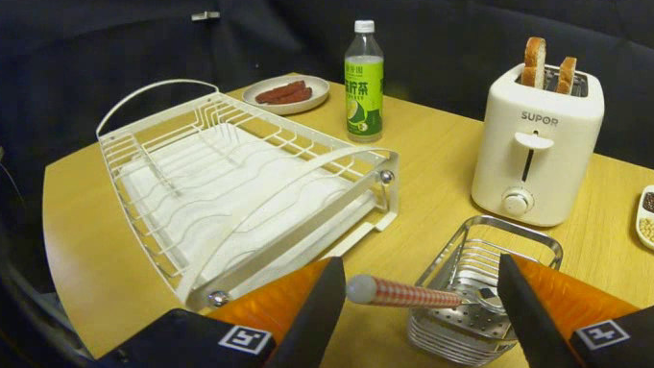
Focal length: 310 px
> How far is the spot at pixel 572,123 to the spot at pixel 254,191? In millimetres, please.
360
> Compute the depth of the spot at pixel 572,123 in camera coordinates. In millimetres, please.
200
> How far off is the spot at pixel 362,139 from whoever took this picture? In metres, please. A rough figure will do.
0.49
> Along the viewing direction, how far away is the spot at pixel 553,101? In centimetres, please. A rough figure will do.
22
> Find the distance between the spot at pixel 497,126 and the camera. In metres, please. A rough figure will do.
0.26
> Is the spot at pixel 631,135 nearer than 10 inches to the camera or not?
No.
